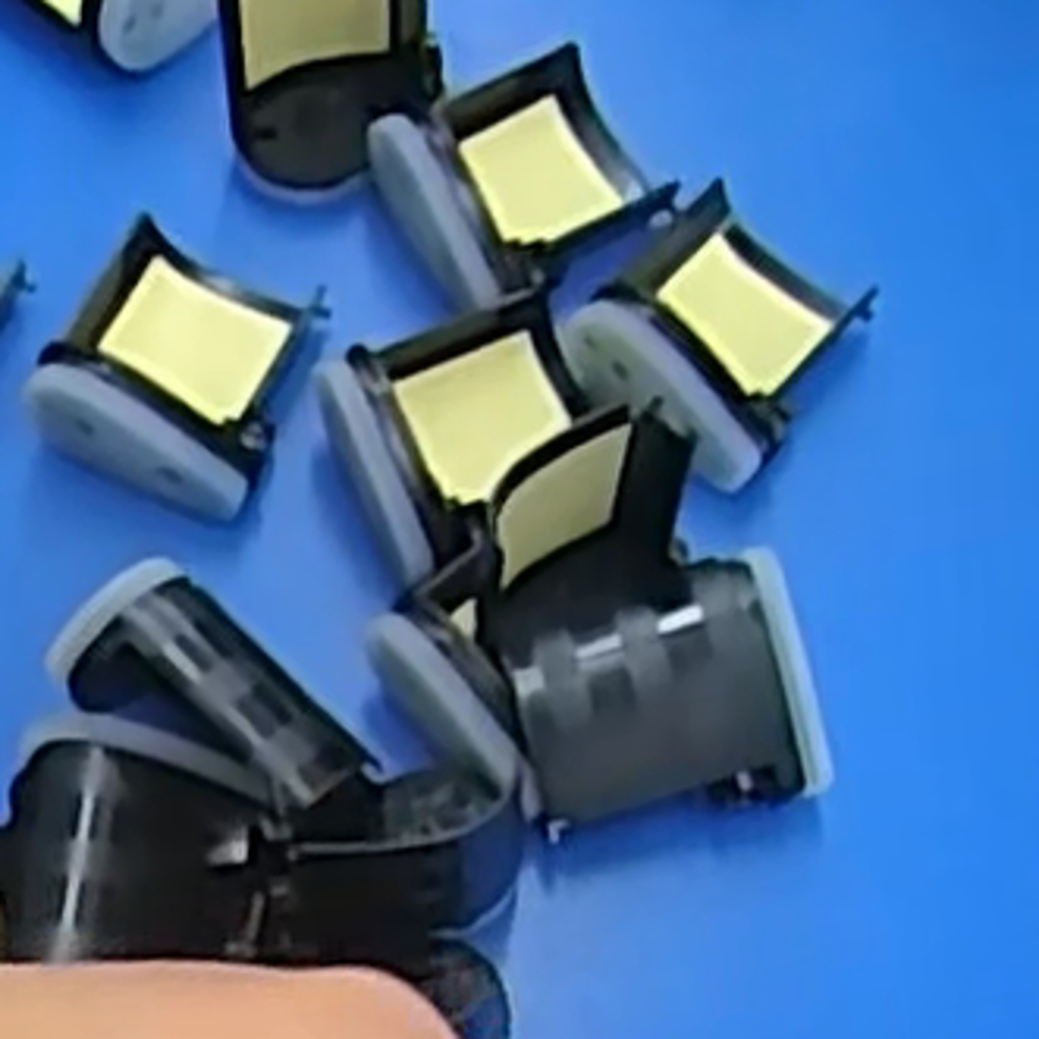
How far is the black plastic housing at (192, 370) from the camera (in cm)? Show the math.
Edge pixels: (41, 352), (266, 472)
Physical span: about 3.9 cm
Span in pixels = sqrt((266 - 41)^2 + (472 - 352)^2) = 255 px
Focal length: about 2090 px
Distance from the camera = focal length * physical span / span in pixels = 2090 * 3.9 / 255 = 32.0 cm
